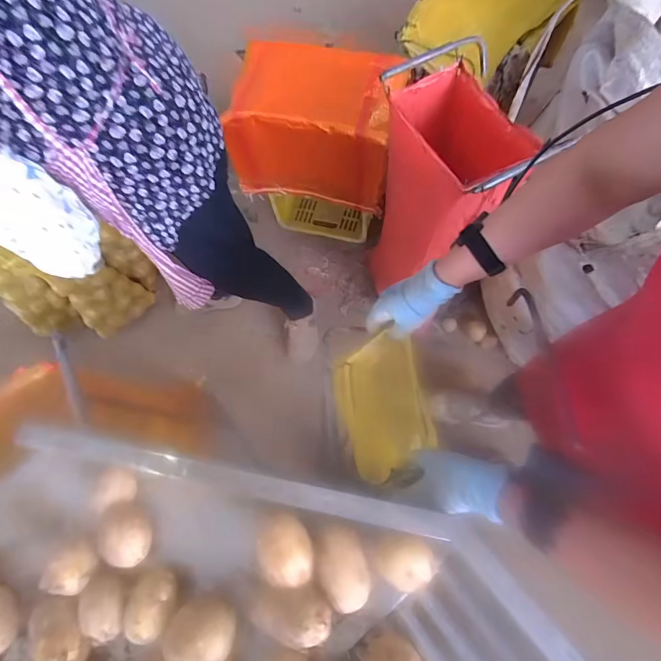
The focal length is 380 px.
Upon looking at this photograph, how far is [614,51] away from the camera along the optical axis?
0.733 meters

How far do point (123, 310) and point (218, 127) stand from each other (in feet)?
2.984

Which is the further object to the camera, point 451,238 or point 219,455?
point 219,455

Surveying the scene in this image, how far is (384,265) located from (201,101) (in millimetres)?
726

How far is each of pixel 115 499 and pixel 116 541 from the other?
0.156 ft

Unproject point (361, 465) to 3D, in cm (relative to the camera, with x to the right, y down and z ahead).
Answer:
(4.2, 18.5, 51.5)

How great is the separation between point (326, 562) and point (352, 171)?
37.27 inches

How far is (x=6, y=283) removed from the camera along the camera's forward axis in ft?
3.716

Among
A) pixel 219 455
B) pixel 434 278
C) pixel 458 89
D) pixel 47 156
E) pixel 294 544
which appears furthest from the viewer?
pixel 219 455

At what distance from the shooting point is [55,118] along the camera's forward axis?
49.8 cm

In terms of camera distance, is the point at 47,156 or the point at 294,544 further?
the point at 47,156

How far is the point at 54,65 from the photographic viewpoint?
0.464m

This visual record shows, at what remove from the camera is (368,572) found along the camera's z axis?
39.8 cm

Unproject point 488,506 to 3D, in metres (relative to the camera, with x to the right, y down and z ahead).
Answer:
(0.179, 0.199, 0.425)

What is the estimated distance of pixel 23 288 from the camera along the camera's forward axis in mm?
1152

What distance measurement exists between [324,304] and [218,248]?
0.542m

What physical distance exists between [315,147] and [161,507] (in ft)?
3.068

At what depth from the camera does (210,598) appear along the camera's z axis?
426 millimetres

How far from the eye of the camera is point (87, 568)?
17.26 inches

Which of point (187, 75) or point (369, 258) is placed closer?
point (187, 75)

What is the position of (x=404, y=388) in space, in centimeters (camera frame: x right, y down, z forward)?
(10.6, 8.4, 54.1)

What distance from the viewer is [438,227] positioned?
0.832m

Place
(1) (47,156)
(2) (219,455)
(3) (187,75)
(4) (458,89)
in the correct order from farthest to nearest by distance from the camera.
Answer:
(2) (219,455)
(4) (458,89)
(3) (187,75)
(1) (47,156)
